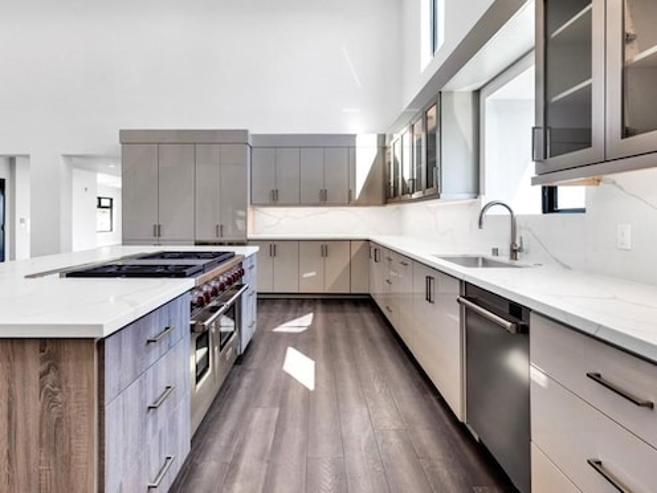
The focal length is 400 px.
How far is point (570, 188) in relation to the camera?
246 cm

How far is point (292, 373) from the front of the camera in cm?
293

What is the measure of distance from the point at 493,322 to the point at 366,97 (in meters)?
4.94

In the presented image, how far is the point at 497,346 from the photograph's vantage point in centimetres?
168

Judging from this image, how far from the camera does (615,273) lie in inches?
72.0

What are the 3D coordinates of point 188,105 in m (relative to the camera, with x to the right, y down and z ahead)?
(-2.12, -2.13, 5.87)

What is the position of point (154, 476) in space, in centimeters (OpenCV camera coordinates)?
(-59, 78, 134)

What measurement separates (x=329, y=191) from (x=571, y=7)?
426 cm

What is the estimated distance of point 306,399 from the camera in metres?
2.50

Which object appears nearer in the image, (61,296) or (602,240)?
(61,296)

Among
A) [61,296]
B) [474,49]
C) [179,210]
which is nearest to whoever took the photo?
[61,296]

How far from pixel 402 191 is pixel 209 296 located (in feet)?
10.4

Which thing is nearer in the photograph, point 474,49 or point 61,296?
point 61,296

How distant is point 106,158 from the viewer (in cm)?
600

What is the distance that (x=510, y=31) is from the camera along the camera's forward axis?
2.32m

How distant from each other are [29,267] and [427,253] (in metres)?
2.50

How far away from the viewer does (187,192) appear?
5.37 meters

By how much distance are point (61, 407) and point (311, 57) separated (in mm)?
5912

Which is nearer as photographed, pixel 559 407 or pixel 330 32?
pixel 559 407

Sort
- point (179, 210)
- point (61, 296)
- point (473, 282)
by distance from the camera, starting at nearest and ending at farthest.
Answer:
point (61, 296)
point (473, 282)
point (179, 210)

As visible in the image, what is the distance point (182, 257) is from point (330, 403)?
131cm

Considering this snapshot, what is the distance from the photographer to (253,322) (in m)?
3.52

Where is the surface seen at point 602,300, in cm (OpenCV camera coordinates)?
(88, 17, 134)
